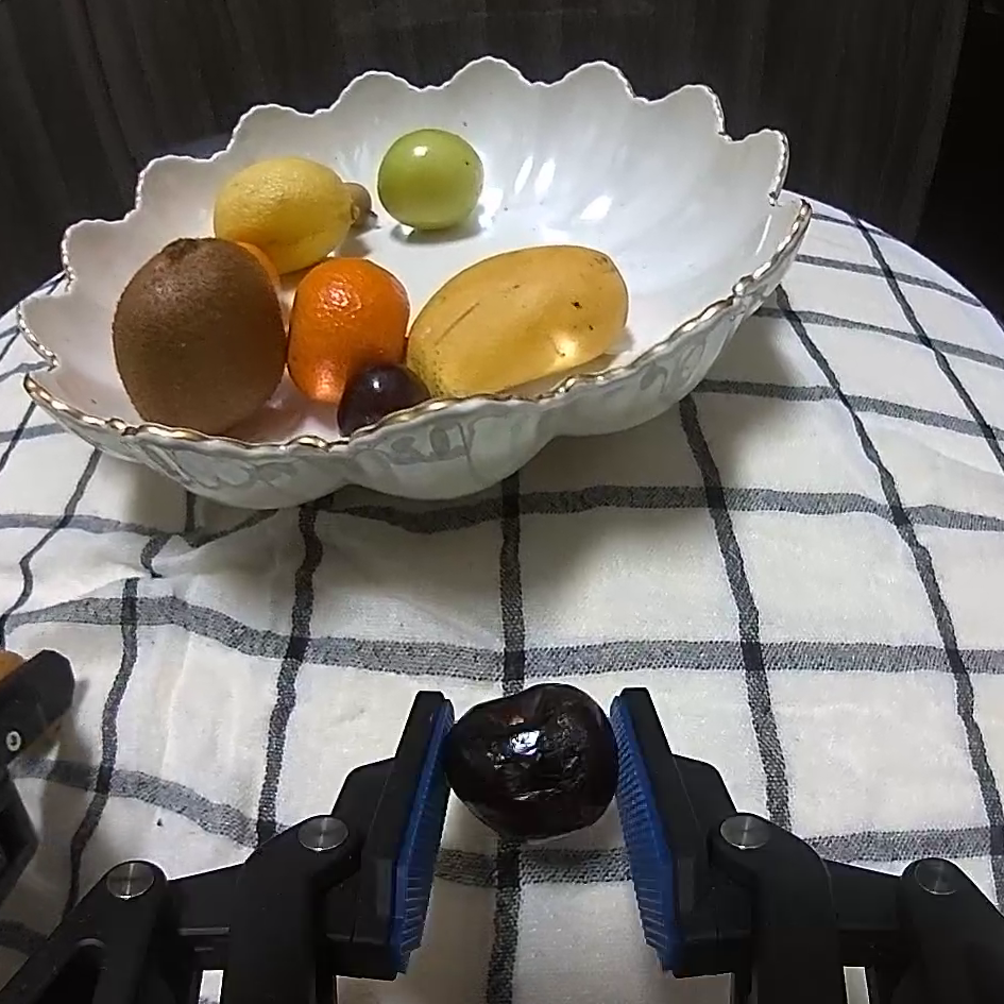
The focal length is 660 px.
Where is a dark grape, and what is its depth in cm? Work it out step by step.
Location: (378, 396)
Endpoints: (337, 412), (413, 375)
Size in pixels = √((413 - 337)² + (412 - 375)²) = 85 px
True size ≈ 2.5 cm
Distance = focal length · true size / size in pixels = 660 · 2.5 / 85 = 19.4 cm
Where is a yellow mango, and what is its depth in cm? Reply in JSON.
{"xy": [516, 319], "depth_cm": 18.8}
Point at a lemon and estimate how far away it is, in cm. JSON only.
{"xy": [284, 213], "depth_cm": 23.2}
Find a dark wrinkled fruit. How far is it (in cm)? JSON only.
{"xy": [530, 767], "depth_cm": 10.0}
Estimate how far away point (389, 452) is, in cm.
12.9
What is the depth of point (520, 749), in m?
0.101
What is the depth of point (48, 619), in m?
0.169
